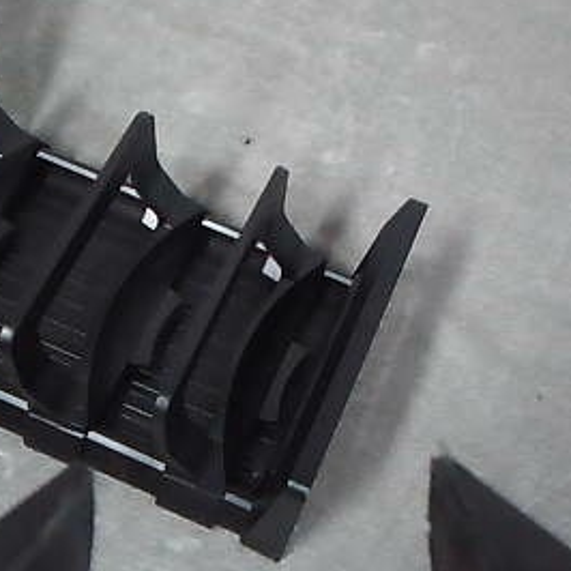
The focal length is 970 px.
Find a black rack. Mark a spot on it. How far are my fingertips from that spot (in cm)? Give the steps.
Where the fingertips would meet: at (267, 493), depth: about 12.3 cm
Black rack: at (258, 340), depth: about 37.0 cm
Forward = object depth - fingertip depth = 37.0 - 12.3 = 24.7 cm
Right of the fingertips: about -0.1 cm
Down from the fingertips: about 0.1 cm
Total distance = sqrt(forward^2 + right^2 + down^2) = sqrt(24.7^2 + (-0.1)^2 + 0.1^2) = 24.7 cm
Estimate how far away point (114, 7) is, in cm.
48.0
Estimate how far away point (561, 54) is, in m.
0.492
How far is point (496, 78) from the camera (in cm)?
48.0
